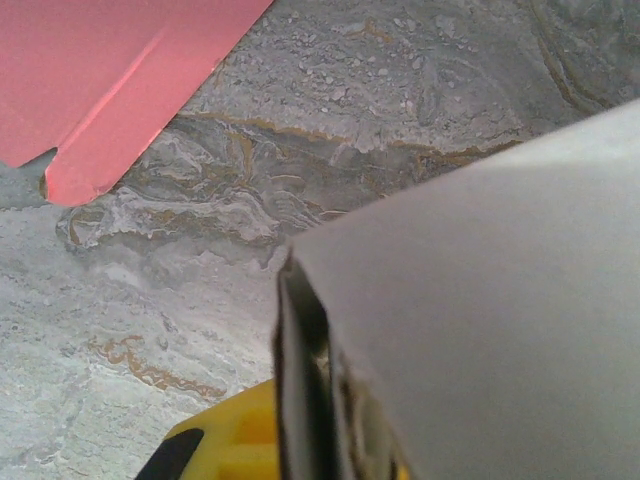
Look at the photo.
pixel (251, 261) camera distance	18.7 cm.
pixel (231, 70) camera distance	17.7 cm.
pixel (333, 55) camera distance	17.7 cm.
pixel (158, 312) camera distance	19.0 cm.
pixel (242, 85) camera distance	17.8 cm.
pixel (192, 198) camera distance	18.4 cm.
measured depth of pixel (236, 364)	19.3 cm.
